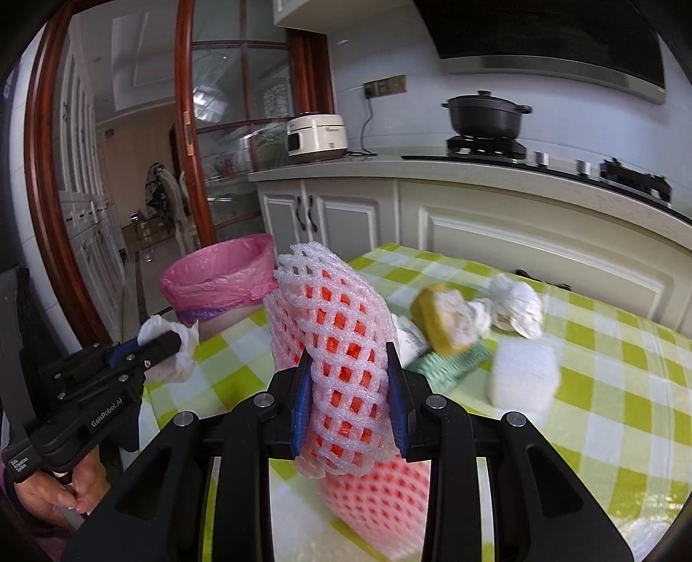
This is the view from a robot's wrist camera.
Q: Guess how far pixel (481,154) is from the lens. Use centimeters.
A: 59.8 centimeters
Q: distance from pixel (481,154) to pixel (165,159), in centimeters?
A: 579.1 centimeters
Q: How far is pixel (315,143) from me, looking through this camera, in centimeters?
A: 104.4 centimeters
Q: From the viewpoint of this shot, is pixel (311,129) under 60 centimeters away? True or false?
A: false
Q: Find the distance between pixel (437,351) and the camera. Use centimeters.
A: 24.4 centimeters
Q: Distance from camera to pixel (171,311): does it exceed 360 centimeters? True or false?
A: false
